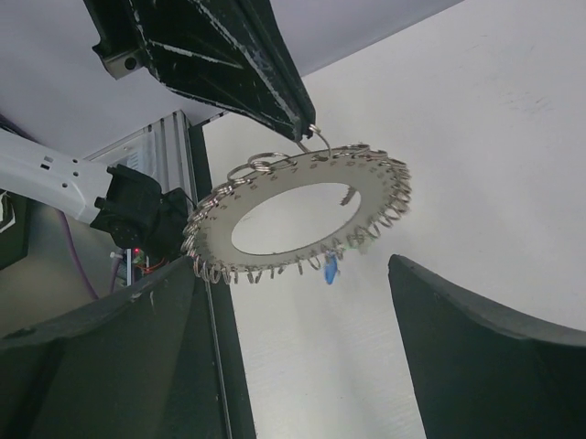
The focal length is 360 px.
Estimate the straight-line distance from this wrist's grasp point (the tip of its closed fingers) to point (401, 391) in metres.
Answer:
0.28

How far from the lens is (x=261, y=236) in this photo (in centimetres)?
50.7

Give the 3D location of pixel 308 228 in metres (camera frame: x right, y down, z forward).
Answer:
(0.019, 0.005, 0.490)

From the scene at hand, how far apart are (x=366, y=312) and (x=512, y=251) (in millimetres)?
173

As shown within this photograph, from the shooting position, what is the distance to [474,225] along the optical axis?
0.42 metres

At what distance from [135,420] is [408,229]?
0.40 m

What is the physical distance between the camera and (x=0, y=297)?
623mm

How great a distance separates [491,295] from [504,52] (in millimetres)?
380

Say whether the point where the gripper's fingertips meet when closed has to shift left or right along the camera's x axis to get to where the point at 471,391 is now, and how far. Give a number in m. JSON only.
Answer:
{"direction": "right", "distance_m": 0.043}

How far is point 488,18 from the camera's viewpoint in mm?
569

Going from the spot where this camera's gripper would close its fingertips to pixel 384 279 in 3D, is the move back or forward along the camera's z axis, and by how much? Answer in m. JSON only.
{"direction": "forward", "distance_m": 0.271}

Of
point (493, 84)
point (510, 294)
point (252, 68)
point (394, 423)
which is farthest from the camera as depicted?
point (493, 84)

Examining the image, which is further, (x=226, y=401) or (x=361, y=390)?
(x=226, y=401)

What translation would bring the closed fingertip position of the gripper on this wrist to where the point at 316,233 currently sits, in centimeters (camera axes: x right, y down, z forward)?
(3.1, -0.5, 33.2)

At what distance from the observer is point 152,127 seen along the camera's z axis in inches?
28.49

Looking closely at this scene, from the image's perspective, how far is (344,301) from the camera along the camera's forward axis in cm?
42.4

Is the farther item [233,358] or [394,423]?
[233,358]

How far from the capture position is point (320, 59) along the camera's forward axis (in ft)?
2.32

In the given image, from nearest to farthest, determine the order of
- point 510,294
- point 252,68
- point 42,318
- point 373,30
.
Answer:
point 252,68 < point 510,294 < point 42,318 < point 373,30

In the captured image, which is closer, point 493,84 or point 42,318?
point 493,84

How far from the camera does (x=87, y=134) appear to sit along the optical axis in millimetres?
709

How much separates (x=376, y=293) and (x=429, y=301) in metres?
0.32

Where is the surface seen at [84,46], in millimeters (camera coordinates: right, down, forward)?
(-344, -293, 580)

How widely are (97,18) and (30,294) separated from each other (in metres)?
0.61

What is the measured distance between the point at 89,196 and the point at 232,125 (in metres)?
0.31

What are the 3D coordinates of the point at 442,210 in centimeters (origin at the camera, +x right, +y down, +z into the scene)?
(18.3, -1.7, 43.8)

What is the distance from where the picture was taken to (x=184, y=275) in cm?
13.6
